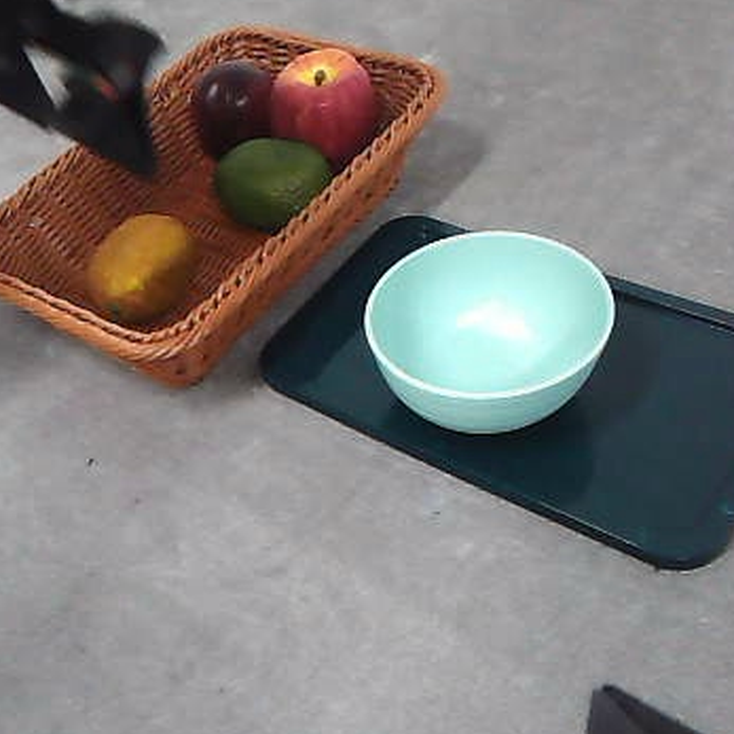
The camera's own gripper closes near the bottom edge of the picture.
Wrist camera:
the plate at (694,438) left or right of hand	right
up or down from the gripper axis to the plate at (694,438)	down
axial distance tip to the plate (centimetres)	34.5
